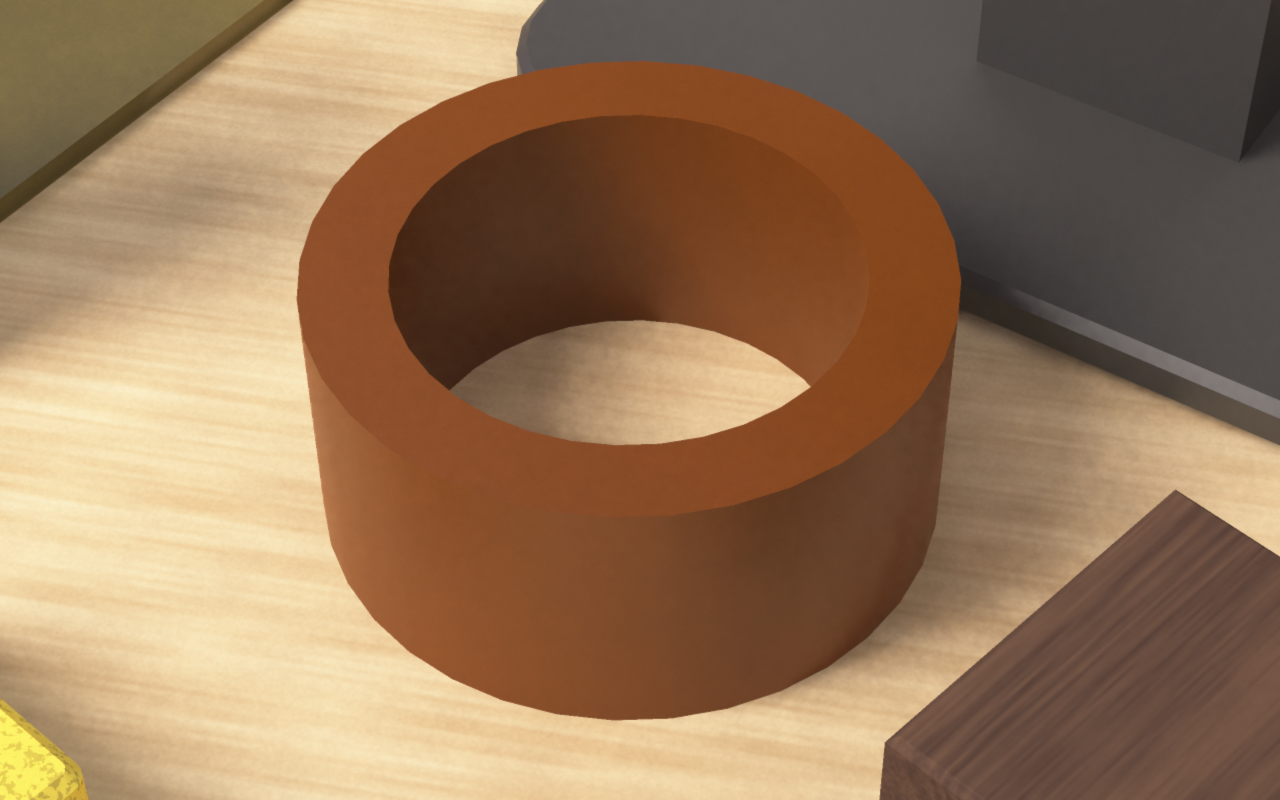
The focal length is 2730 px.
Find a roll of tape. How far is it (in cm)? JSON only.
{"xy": [635, 528], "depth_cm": 39.7}
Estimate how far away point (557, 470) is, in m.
0.402
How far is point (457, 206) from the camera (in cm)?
45.5
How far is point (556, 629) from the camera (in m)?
0.415
